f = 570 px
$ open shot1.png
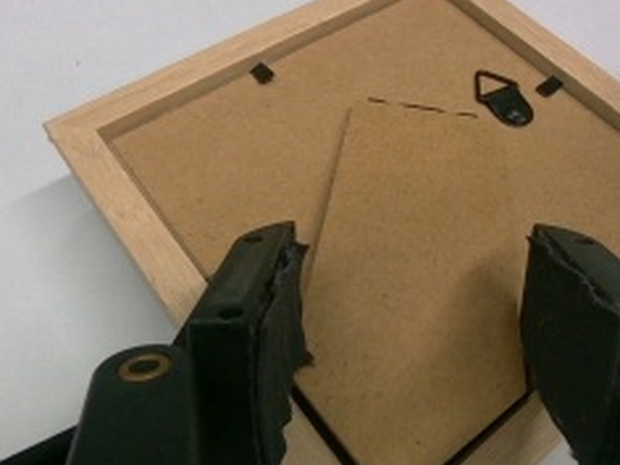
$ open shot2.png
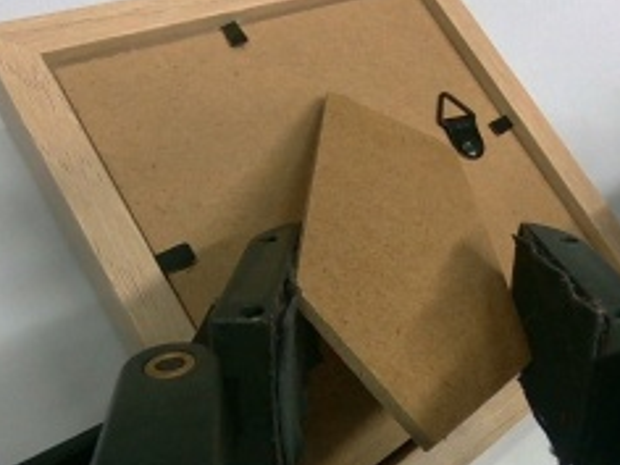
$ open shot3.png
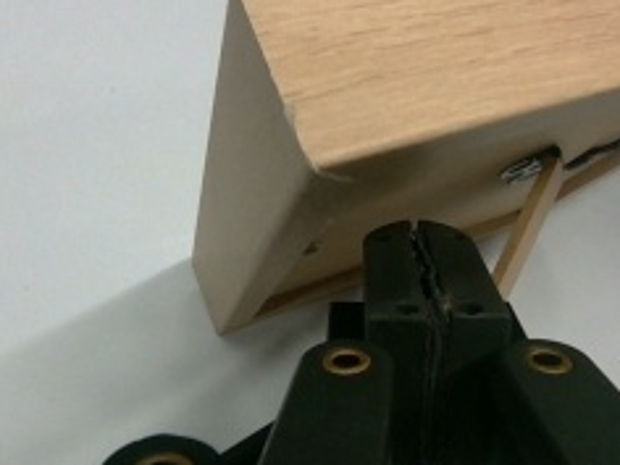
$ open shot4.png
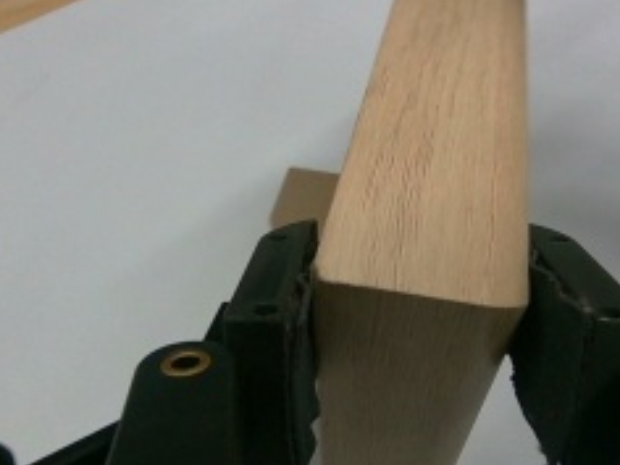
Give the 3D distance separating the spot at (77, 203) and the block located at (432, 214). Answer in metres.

0.225

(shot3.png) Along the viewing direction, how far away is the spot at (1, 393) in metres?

0.157

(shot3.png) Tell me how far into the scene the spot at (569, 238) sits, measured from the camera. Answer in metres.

0.202

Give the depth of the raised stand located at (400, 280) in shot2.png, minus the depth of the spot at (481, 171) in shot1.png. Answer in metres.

-0.043

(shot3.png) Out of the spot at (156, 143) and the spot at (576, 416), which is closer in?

spot at (576, 416)

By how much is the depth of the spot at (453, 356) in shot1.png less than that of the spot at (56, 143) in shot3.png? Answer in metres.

0.119

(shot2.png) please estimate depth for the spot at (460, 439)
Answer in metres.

0.108

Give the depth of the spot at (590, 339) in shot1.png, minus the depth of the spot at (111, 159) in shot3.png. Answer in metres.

-0.145

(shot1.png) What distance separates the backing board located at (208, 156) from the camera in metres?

0.132

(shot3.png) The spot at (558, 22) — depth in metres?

0.065

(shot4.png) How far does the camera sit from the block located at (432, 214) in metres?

0.081

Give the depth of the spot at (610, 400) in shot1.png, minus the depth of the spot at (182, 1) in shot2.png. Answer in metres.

-0.067

